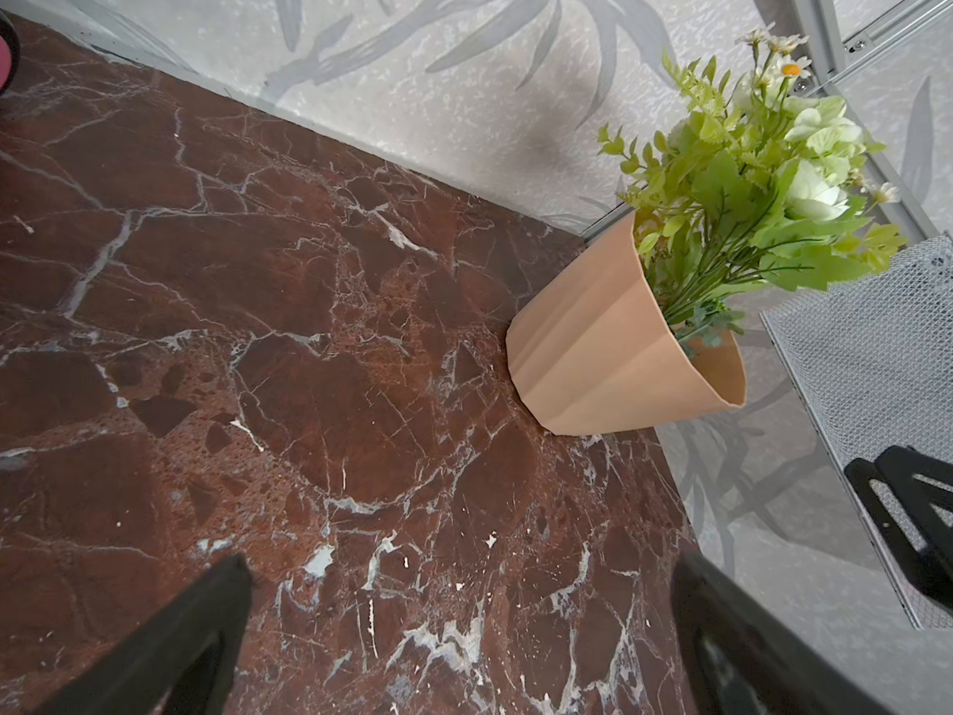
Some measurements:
Question: The green plant at <750, 195>: how far above or below the gripper axis, as the wrist camera sees it?
(1) 36 millimeters down
(2) 36 millimeters up
Answer: (2)

Question: quick check: the green plant at <750, 195> left or right of the tool tip
(1) left
(2) right
Answer: (2)

Question: Forward distance along the approach axis, fingertips to the green plant at <750, 195>?
(1) 155 millimeters
(2) 251 millimeters
(3) 408 millimeters
Answer: (2)

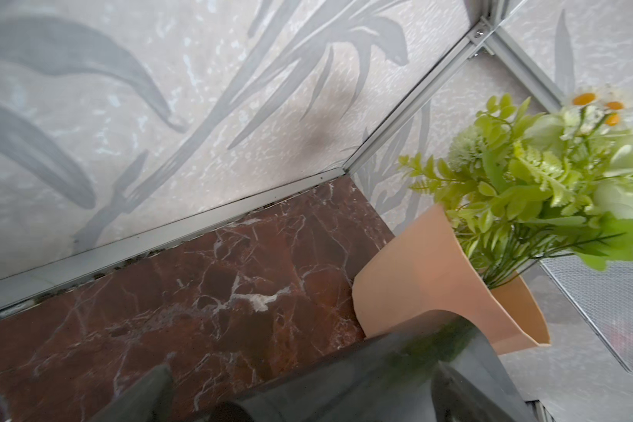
Question: The green plant at <516, 184>: how far above or below the gripper axis, as the wrist camera sees it?
Answer: 19 millimeters up.

Question: quick check: the green plant at <516, 184> left or right of the tool tip
(1) left
(2) right
Answer: (2)

Question: Forward distance along the approach axis, fingertips to the green plant at <516, 184>?
(1) 158 millimeters
(2) 323 millimeters
(3) 226 millimeters
Answer: (1)

